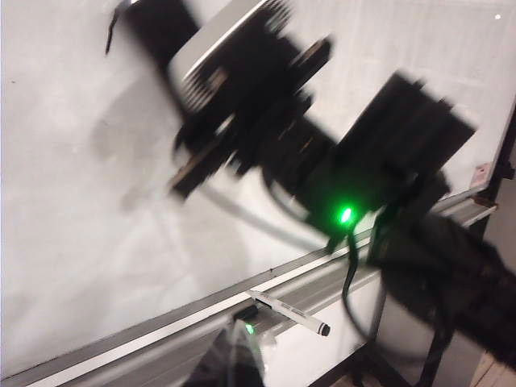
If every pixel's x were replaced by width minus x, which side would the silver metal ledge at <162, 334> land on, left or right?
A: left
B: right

B

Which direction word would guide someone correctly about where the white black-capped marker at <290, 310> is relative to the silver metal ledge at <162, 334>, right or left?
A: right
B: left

A

